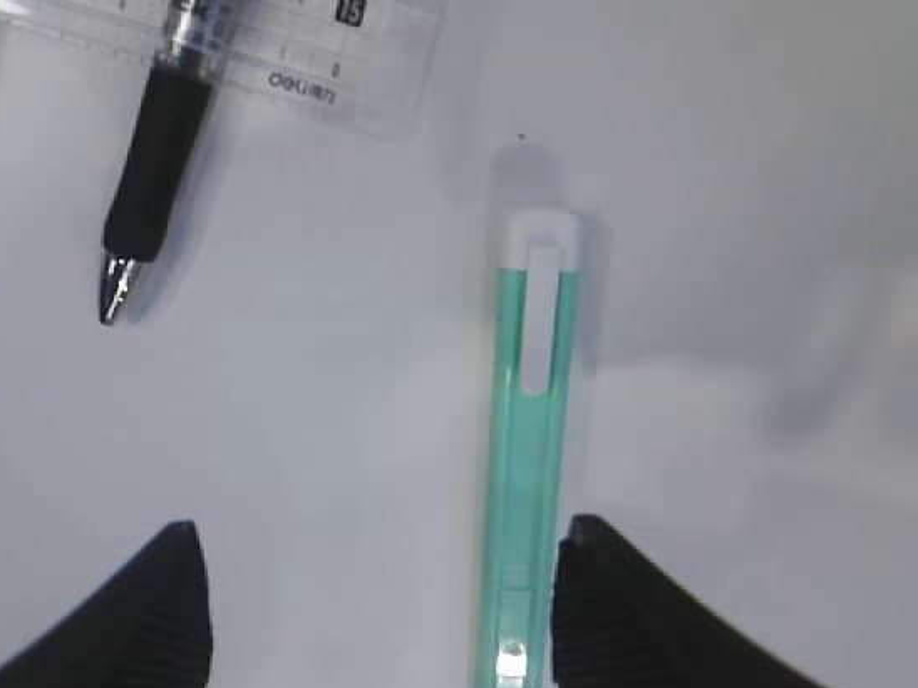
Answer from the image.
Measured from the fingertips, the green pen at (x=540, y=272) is 6.7 cm away.
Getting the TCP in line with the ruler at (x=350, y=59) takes 0.4 cm to the left and 6.2 cm up.
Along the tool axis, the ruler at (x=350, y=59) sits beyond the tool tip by 7.1 cm.
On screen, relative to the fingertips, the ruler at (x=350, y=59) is higher.
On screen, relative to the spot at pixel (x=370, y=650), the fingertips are higher.
